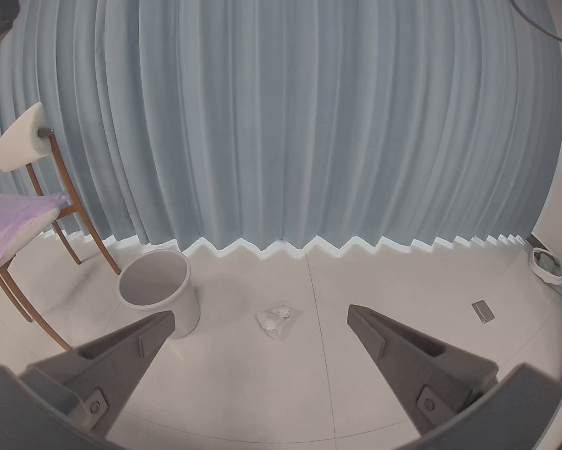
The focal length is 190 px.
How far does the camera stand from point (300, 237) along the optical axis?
863 mm

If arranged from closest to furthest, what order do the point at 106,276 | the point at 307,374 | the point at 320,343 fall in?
the point at 307,374 → the point at 320,343 → the point at 106,276

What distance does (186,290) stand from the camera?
47.0 centimetres

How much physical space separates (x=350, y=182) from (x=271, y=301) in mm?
563

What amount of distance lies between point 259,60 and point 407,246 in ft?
3.652

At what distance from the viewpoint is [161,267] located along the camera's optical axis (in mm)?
567

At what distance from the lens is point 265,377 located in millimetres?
462

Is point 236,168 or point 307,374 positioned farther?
point 236,168

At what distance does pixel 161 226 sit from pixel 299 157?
0.740 meters

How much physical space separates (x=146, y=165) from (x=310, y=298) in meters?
0.884

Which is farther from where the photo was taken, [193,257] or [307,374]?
[193,257]

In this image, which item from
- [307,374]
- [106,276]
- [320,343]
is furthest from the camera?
[106,276]

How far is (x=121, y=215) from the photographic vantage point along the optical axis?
2.618 ft

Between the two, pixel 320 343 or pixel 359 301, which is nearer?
pixel 320 343

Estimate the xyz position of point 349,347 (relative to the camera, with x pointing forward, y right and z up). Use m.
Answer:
(0.542, 0.231, -0.398)

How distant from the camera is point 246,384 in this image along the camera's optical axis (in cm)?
44.0

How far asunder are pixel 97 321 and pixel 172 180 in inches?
26.19

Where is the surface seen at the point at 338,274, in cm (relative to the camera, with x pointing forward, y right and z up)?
(81.3, 25.7, -21.6)

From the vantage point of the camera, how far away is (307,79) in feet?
1.735

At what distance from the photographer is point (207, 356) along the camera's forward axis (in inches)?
19.42

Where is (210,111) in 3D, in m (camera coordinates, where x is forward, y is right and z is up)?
(0.575, -0.243, 0.402)

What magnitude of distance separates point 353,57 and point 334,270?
85.1cm

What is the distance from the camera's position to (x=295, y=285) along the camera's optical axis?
75.8 cm
